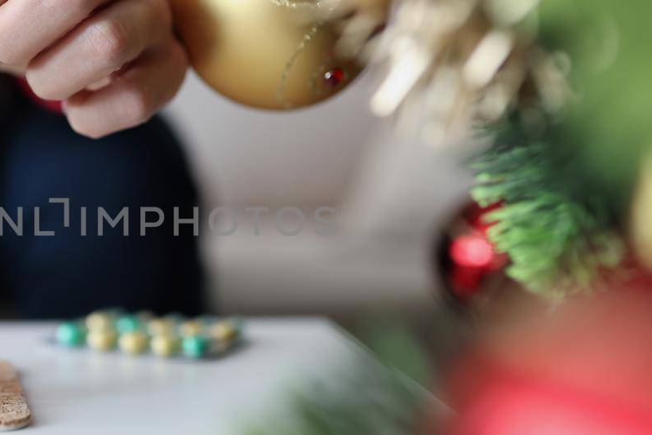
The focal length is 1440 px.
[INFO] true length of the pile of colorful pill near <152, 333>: 70 mm
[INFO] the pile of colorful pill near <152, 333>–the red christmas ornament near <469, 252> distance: 153 mm
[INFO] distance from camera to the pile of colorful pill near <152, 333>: 557 mm
